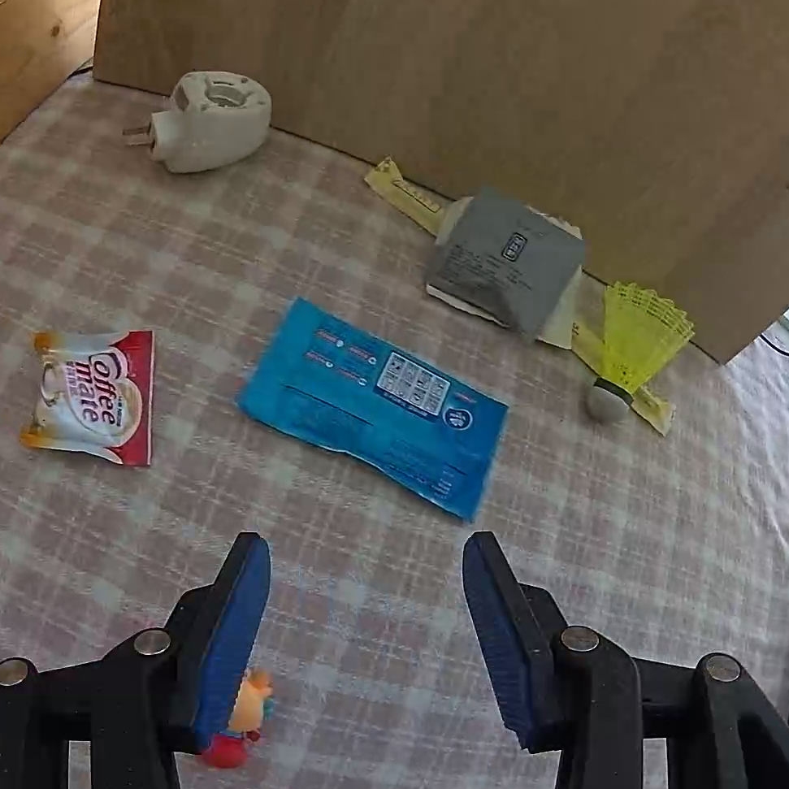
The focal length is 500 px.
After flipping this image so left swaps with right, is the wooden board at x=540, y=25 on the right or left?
left
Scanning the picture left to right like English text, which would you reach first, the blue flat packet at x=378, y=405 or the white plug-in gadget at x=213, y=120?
the white plug-in gadget
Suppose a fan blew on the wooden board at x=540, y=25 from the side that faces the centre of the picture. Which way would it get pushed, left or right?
right
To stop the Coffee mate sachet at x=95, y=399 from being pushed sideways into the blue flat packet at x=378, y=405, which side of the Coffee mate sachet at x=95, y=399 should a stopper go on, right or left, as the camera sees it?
right
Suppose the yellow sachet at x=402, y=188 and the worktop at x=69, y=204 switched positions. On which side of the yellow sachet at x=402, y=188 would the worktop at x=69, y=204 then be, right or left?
right
